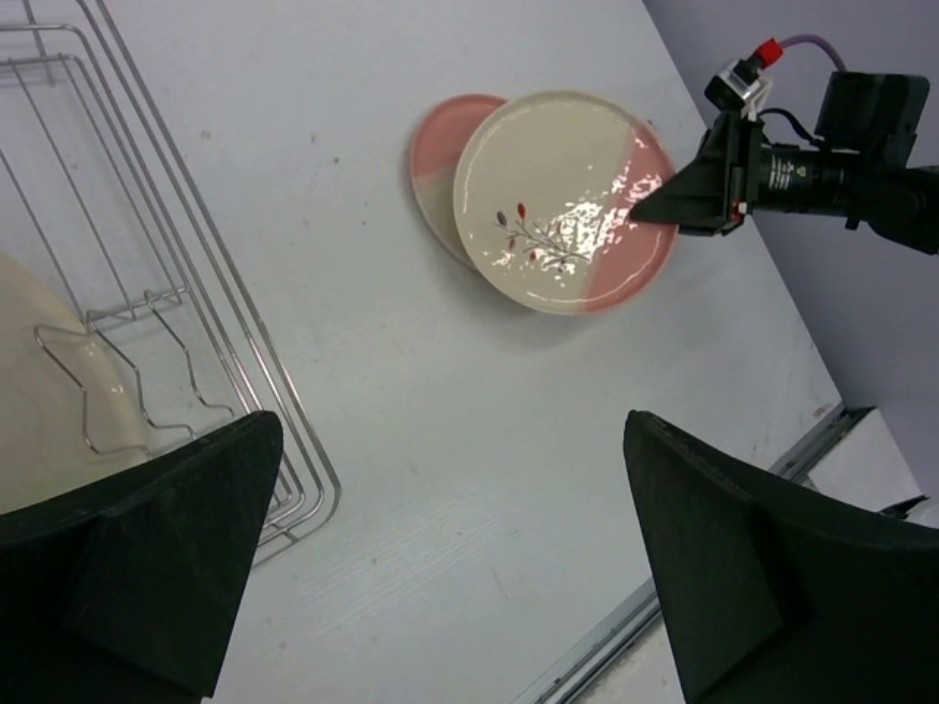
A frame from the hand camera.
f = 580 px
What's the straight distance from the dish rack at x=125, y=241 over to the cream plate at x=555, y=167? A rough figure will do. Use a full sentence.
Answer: The Euclidean distance from the dish rack at x=125, y=241 to the cream plate at x=555, y=167 measures 15 in.
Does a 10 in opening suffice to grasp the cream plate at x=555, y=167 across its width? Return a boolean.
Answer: True
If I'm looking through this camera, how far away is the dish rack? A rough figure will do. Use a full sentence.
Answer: Looking through the camera, the dish rack is about 16 in away.
